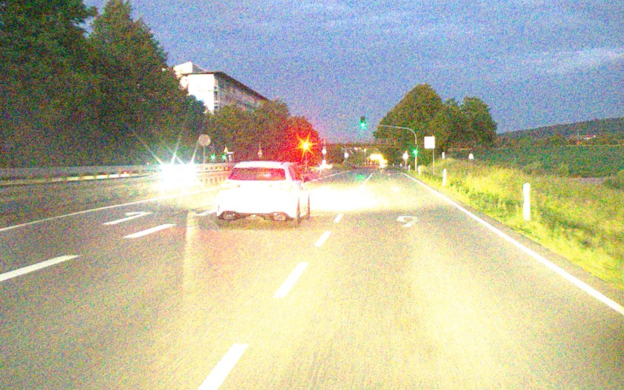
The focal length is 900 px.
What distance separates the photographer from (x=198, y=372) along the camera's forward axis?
6.65 meters

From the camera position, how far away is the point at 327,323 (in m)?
8.51

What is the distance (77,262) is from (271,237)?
4.91m

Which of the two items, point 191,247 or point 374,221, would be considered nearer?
point 191,247

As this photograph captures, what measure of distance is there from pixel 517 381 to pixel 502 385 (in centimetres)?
13

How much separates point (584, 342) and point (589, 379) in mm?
1382

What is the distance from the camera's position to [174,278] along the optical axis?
1183 cm

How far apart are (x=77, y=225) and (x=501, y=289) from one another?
12.5 m

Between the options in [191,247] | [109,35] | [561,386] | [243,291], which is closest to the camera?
[561,386]

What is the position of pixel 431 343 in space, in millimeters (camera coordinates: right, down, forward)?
(1022, 1203, 7663)

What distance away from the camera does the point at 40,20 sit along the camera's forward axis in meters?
51.8

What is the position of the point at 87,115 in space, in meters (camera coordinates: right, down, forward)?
(-14.07, -4.83, 58.28)

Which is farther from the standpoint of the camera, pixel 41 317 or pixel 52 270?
pixel 52 270

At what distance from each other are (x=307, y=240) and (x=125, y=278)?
19.6 feet

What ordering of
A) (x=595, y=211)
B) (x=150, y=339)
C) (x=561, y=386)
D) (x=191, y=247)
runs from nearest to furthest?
(x=561, y=386) < (x=150, y=339) < (x=191, y=247) < (x=595, y=211)

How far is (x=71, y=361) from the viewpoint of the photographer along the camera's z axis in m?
6.97

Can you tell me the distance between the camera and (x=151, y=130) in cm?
7506

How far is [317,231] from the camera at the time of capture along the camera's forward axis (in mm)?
19299

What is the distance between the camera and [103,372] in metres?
6.65

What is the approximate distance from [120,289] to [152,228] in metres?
9.25

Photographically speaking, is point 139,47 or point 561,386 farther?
point 139,47

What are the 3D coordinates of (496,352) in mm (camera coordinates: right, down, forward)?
(1478, 1206, 7190)

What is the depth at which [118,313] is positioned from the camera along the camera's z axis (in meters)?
9.14
